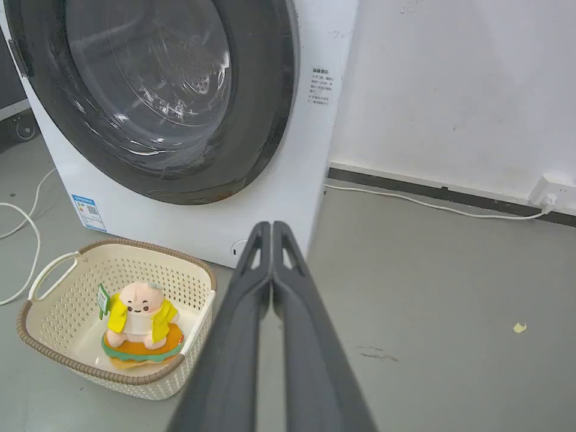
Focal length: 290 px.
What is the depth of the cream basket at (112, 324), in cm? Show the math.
Physical span ≈ 25.5 cm
Opposite edges: (91, 380), (144, 243)
Span in pixels = sqrt((144 - 91)^2 + (380 - 243)^2) = 147 px
Depth = focal length * physical span / span in pixels = 290 * 25.5 / 147 = 50.3 cm
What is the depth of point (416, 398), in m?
0.533
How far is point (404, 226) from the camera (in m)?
0.902
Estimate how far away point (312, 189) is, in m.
0.501
